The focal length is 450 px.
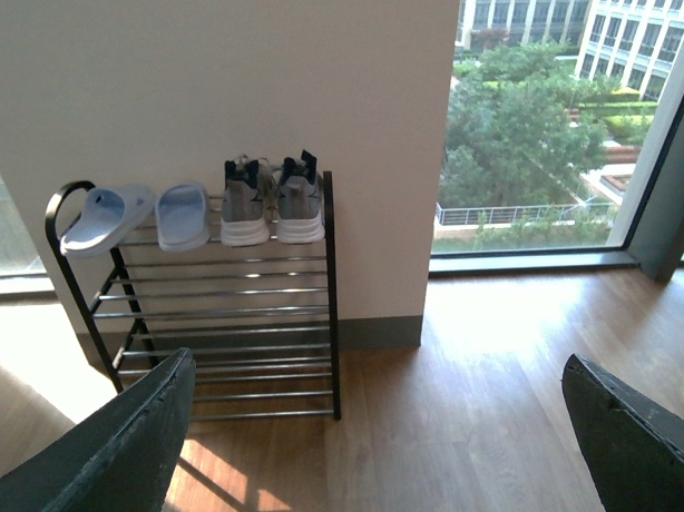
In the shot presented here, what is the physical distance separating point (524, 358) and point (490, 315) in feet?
0.561

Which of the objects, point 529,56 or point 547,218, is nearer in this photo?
point 529,56

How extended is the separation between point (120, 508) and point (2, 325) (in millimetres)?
1401

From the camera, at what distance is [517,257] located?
147.4cm

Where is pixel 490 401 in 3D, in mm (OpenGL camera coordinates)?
(347, -340, -1023)

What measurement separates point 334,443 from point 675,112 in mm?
1295

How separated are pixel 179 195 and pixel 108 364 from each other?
0.394m

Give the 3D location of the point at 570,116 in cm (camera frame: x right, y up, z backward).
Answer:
(63.4, 38.7, -122.4)

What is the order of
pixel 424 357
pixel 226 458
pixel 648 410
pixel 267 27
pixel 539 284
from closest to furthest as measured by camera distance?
pixel 648 410 < pixel 267 27 < pixel 226 458 < pixel 424 357 < pixel 539 284

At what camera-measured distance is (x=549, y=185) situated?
4.404ft

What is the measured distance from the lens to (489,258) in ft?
4.808

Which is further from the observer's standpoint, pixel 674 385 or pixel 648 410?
pixel 674 385

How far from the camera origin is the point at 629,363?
1.140 m

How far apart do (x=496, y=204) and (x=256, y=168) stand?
34.93 inches

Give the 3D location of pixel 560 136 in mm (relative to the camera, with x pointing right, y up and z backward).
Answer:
(621, 340, -1255)

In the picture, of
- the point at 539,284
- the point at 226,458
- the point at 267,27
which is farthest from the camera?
the point at 539,284

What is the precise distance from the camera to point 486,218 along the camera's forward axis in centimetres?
138.9

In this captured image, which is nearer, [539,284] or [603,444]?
[603,444]

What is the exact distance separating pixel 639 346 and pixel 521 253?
1.450 ft

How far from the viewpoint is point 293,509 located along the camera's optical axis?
2.632 feet

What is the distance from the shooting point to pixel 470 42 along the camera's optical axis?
43.50 inches

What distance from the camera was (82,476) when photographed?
6.3 cm

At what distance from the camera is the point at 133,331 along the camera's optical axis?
97.6cm
